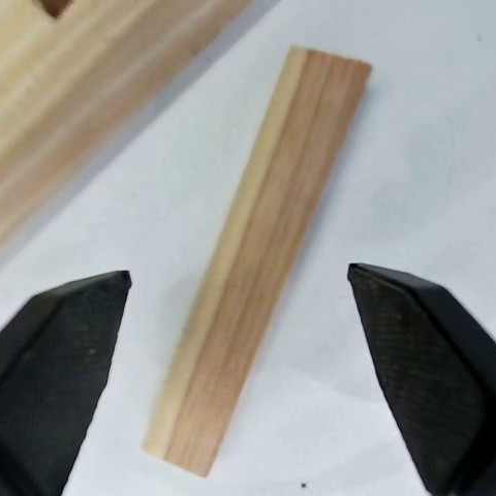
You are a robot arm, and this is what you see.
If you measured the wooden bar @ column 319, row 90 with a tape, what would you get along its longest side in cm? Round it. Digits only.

16

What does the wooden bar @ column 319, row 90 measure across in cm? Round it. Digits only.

3

